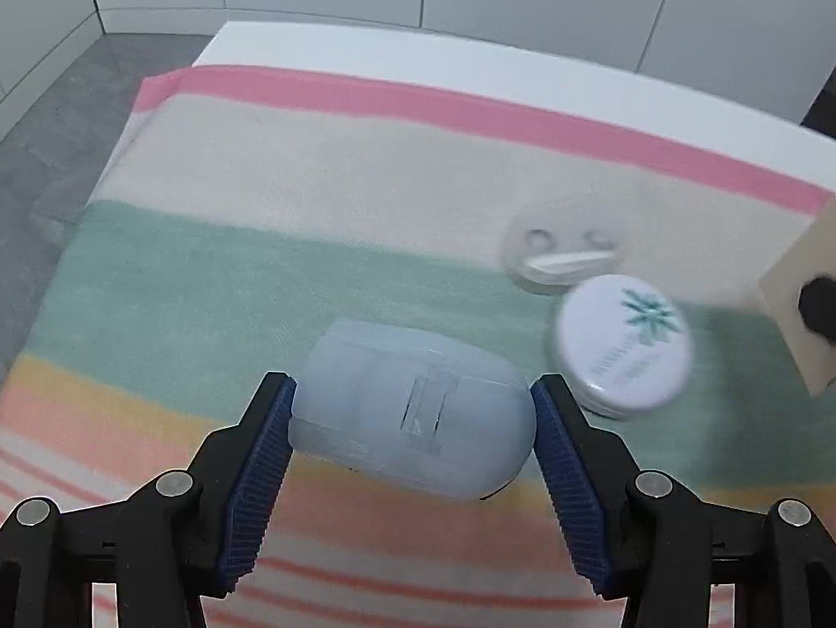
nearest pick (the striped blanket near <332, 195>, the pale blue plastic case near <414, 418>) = The pale blue plastic case.
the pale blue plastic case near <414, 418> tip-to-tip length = 2.3 inches.
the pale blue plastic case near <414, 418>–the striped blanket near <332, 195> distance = 5.3 inches.
